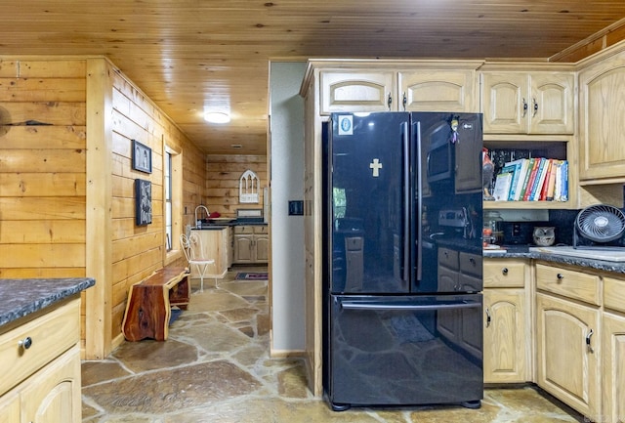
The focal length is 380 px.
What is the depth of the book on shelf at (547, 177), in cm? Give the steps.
Edge pixels: (550, 159), (545, 200)
True span ~ 27.9 cm
Span in pixels = sqrt((550 - 545)**2 + (200 - 159)**2) = 41 px
Distance = focal length * true span / span in pixels = 380 * 27.9 / 41 = 258.6 cm
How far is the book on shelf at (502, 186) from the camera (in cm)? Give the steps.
Edge pixels: (504, 172), (499, 201)
True span ~ 19.9 cm
Span in pixels = sqrt((504 - 499)**2 + (201 - 172)**2) = 29 px
Distance = focal length * true span / span in pixels = 380 * 19.9 / 29 = 260.8 cm
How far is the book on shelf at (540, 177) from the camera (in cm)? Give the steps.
Edge pixels: (545, 158), (533, 201)
True span ~ 29.1 cm
Span in pixels = sqrt((545 - 533)**2 + (201 - 158)**2) = 45 px
Distance = focal length * true span / span in pixels = 380 * 29.1 / 45 = 245.7 cm
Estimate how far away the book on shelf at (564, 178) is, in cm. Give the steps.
Edge pixels: (564, 160), (563, 201)
True span ~ 27.0 cm
Span in pixels = sqrt((564 - 563)**2 + (201 - 160)**2) = 41 px
Distance = focal length * true span / span in pixels = 380 * 27.0 / 41 = 250.2 cm
